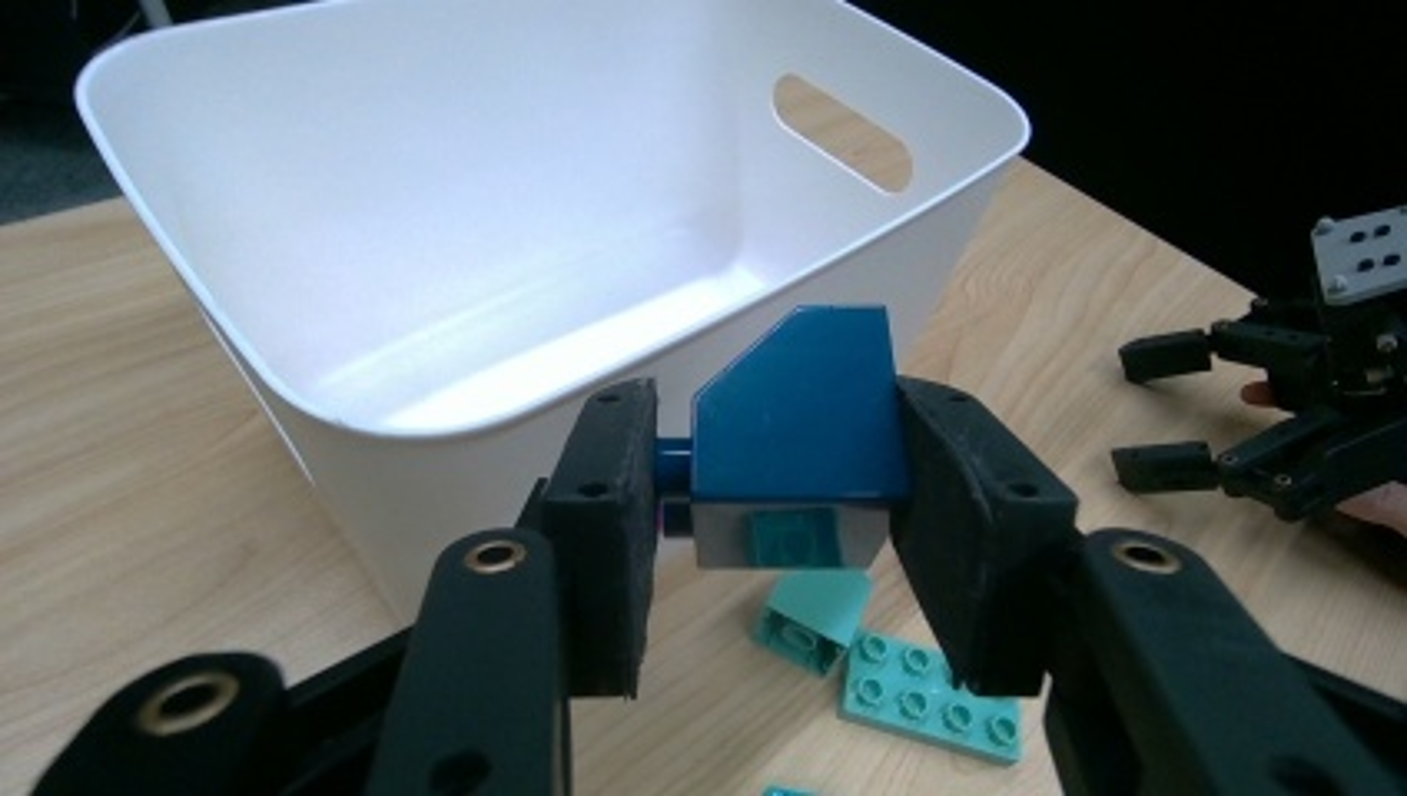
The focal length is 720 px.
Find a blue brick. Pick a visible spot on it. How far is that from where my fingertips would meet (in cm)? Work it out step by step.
Where the fingertips would meet: pixel (766, 447), depth ≈ 11.4 cm
Blue brick: pixel (900, 698), depth ≈ 25.3 cm
Forward = object depth − fingertip depth = 25.3 − 11.4 = 13.9 cm
Right of the fingertips ≈ 6.0 cm
Down from the fingertips ≈ 9.8 cm
Straight-line distance = √(forward² + right² + down²) = √(13.9² + 6.0² + 9.8²) = 18.0 cm
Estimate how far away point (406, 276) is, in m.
0.32
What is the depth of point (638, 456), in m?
0.09
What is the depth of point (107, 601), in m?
0.24
